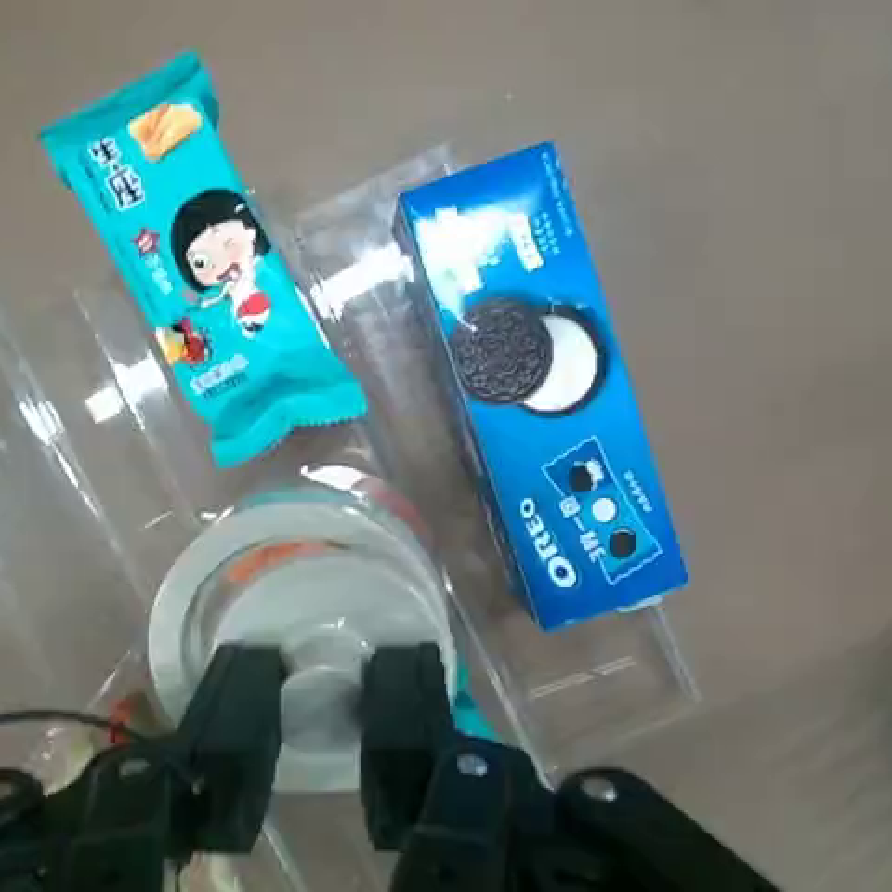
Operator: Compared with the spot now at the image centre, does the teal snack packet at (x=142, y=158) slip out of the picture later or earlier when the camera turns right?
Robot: earlier
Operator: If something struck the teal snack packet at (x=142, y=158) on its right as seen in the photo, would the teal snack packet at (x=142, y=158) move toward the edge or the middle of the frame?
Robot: the edge
